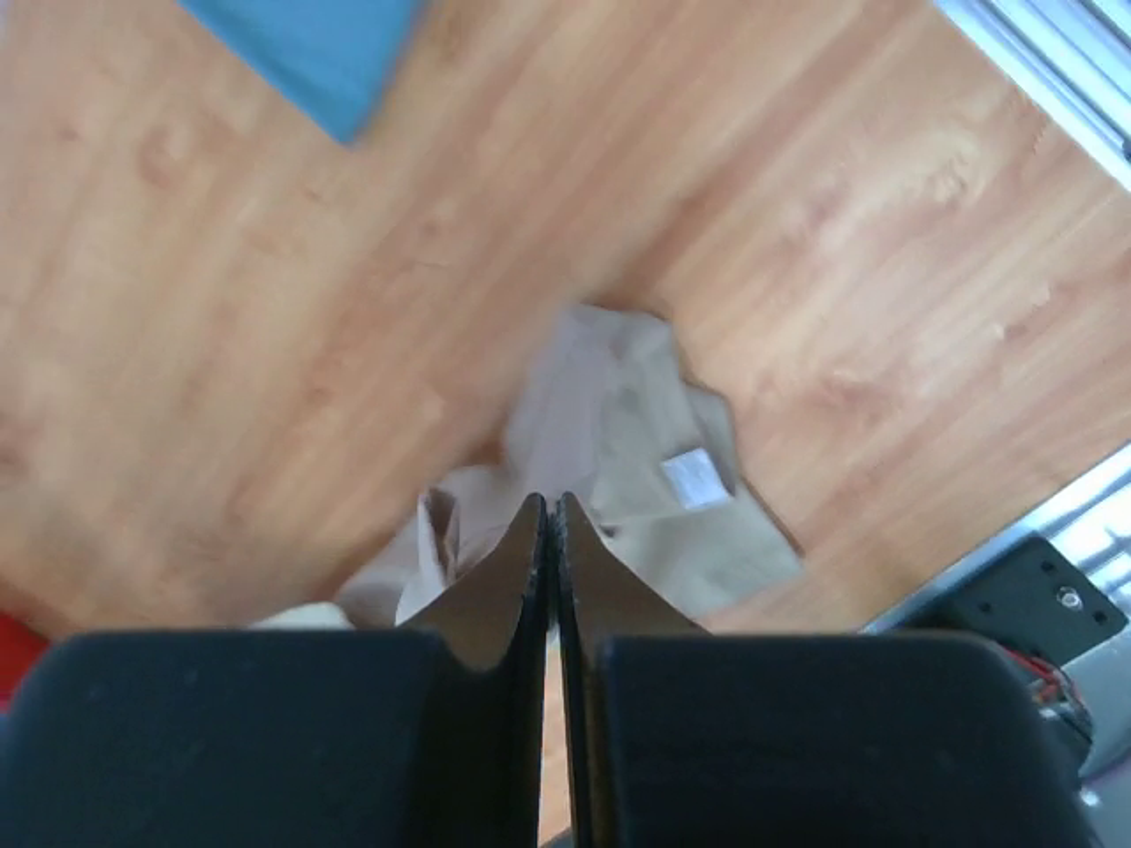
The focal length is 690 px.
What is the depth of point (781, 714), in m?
0.031
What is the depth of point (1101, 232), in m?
0.337
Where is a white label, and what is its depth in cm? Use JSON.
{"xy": [693, 476], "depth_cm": 41.7}
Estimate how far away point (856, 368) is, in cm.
38.5
